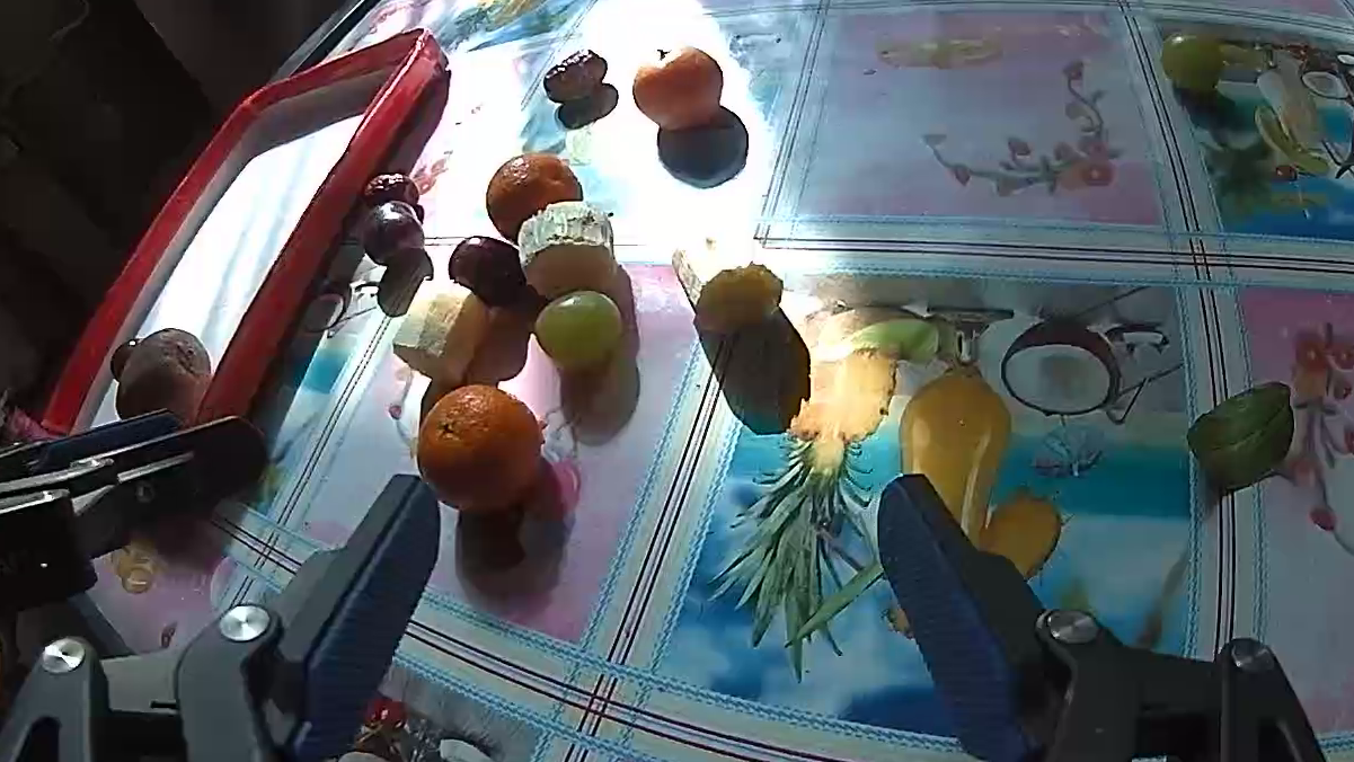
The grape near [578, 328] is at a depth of 20.5 centimeters.
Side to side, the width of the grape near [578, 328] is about 2.6 centimeters.
